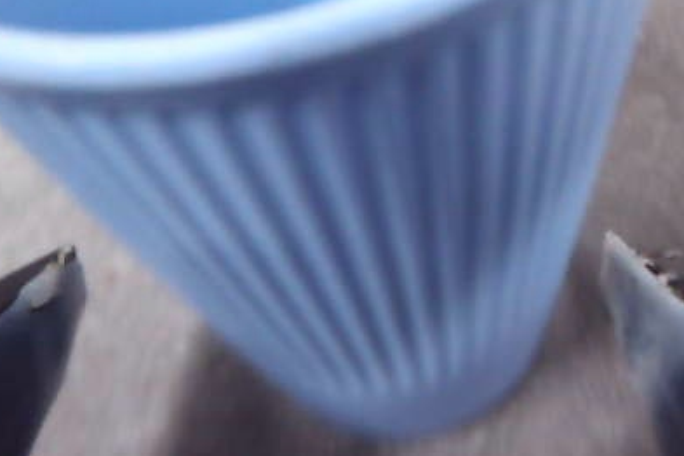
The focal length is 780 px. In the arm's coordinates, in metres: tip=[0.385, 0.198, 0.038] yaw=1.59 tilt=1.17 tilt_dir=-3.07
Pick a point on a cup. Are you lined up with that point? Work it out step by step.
Cup: pixel (354, 173)
Where the gripper would land, going straight down: (365, 346)
Gap right in the picture ≈ 0.008 m
Gap up in the picture ≈ -0.035 m, after correcting for the viewing angle (in raw pixels, the point is above the landing spot)
Picture right, in the arm's axes = (cos(yaw), sin(yaw)) = (cos(1.59), sin(1.59)) = (-0.019, 1.000)
Picture up, in the arm's axes = (-sin(yaw), cos(yaw)) = (-1.000, -0.019)
Move = gap right * picture right + gap up * picture up = 0.008 * (-0.019, 1.000) + (-0.035) * (-1.000, -0.019) = (0.035, 0.009) m
New position = tip + move = (0.385, 0.198) + (0.035, 0.009) = (0.420, 0.207) m
Length of the move = sqrt(0.035^2 + 0.009^2) = 0.036 m
Lined up (within 0.02 m)? 0.036 >= 0.02, so no
